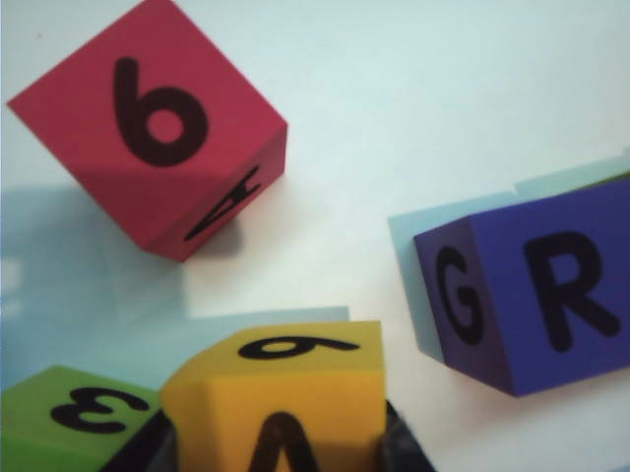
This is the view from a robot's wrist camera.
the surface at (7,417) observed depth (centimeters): 10.1
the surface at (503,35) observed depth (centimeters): 18.3
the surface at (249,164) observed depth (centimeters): 12.2
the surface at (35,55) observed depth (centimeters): 16.4
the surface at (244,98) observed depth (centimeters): 11.8
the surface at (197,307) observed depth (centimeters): 16.0
